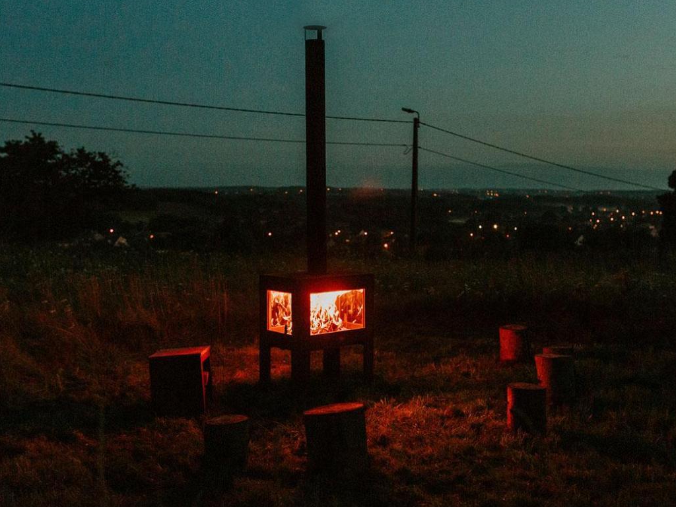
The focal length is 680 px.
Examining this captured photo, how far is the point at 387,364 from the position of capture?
8.26m

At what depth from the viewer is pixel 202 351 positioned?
6339 mm

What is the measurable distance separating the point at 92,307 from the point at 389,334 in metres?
4.25

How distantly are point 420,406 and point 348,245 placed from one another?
15.3 m

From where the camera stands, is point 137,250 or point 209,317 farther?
point 137,250

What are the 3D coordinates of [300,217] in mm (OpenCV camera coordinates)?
(-2491, -2403, 45505)

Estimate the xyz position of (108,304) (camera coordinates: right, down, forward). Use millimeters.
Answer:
(-3347, 746, 9974)

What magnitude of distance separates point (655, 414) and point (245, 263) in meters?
10.6

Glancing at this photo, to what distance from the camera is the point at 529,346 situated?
8130 mm

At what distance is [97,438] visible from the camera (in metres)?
5.46

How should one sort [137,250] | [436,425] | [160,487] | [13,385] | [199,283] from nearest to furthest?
[160,487]
[436,425]
[13,385]
[199,283]
[137,250]

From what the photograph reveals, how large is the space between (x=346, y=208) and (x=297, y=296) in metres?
61.5

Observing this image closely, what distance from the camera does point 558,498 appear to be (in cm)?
422

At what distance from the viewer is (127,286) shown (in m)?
11.3

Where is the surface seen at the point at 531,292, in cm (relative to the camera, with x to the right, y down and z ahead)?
(323, 64, 1133)

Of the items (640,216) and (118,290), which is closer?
(118,290)

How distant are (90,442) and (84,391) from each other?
1.59m

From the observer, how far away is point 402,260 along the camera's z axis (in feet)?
59.5

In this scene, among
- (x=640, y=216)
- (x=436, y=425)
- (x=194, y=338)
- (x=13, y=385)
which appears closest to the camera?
(x=436, y=425)

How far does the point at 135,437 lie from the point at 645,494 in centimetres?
378

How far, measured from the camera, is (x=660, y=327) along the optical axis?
9548mm

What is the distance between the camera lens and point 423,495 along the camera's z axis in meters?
4.33

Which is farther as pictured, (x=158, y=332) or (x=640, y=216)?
(x=640, y=216)
